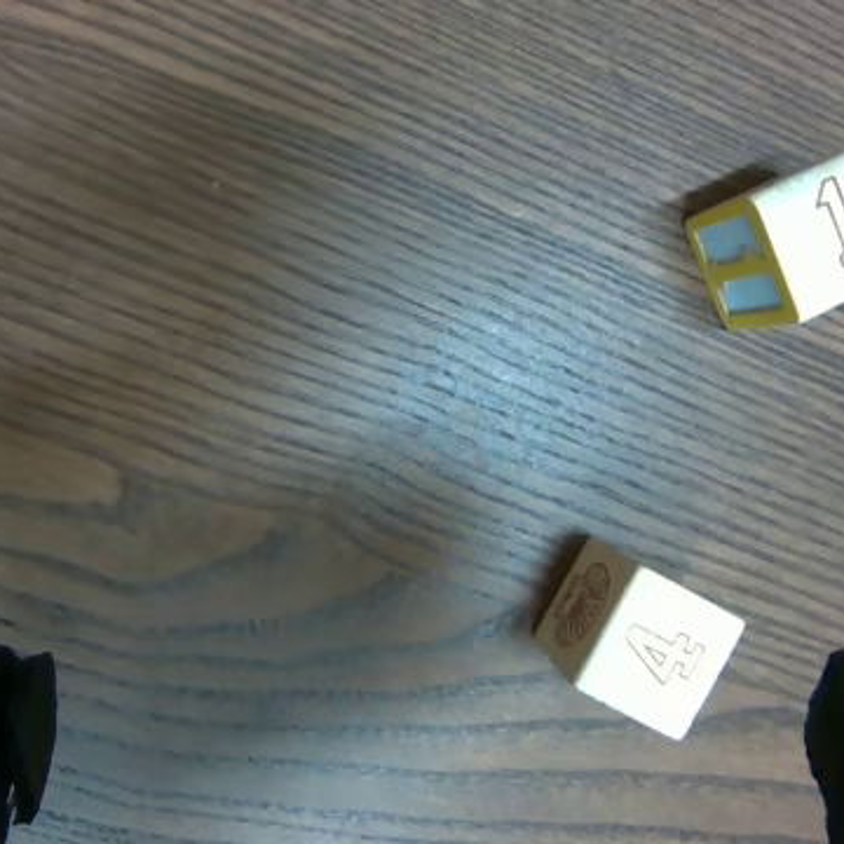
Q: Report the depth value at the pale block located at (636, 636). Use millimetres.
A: 162 millimetres
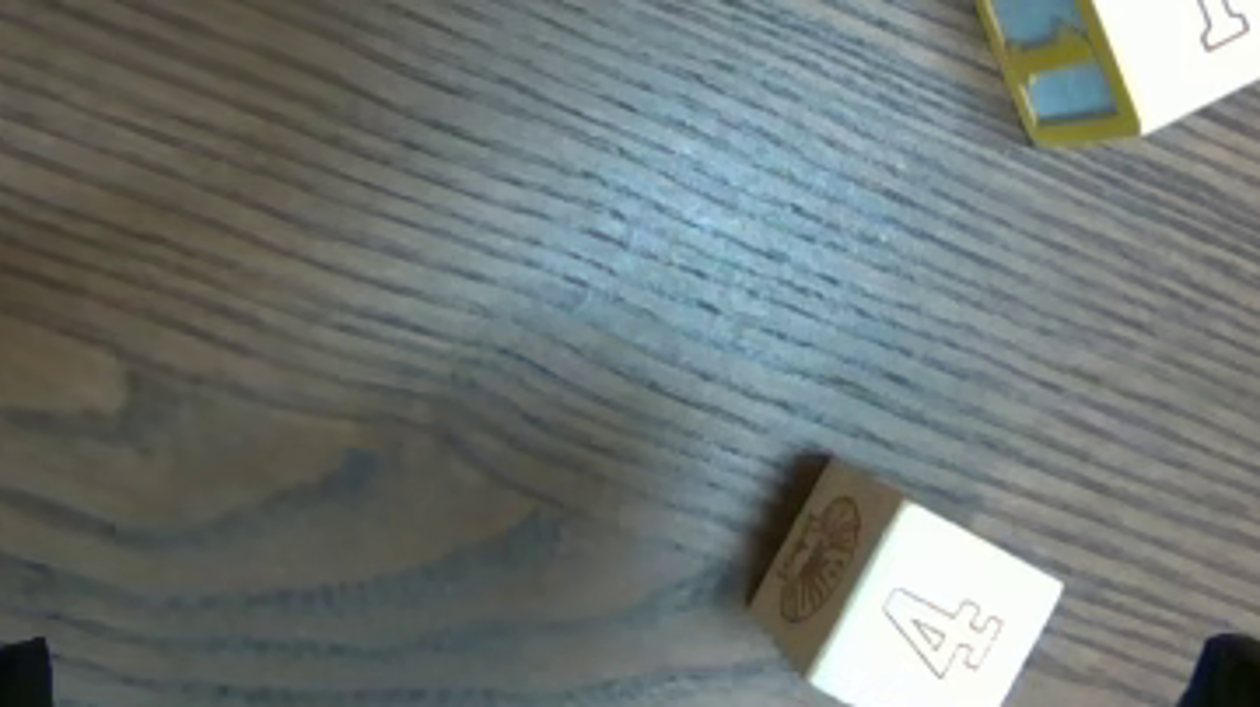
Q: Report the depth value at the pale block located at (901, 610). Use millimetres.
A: 162 millimetres
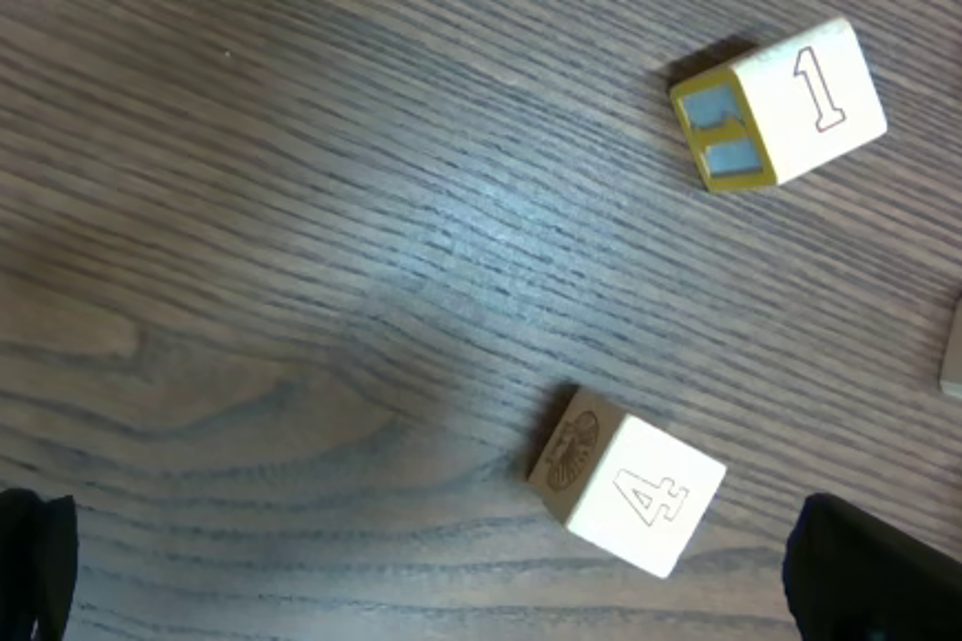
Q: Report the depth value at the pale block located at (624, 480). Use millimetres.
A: 162 millimetres
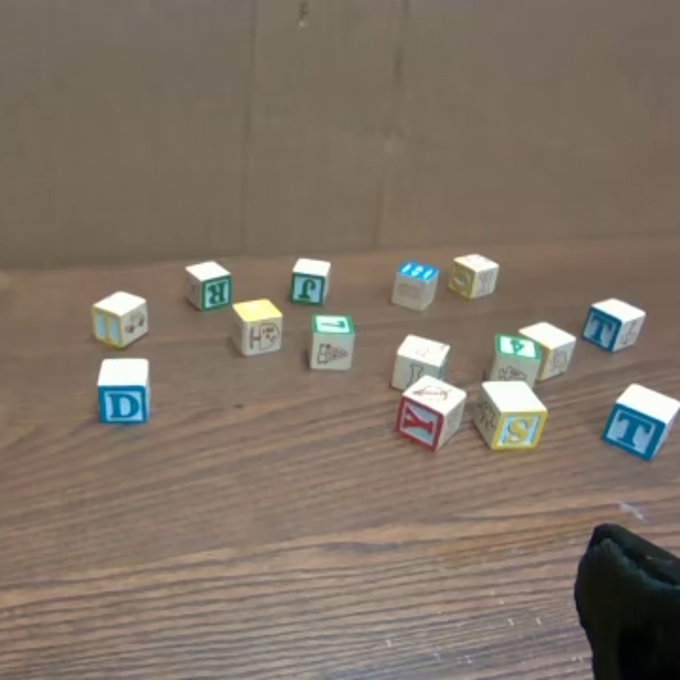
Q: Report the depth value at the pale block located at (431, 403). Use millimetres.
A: 368 millimetres
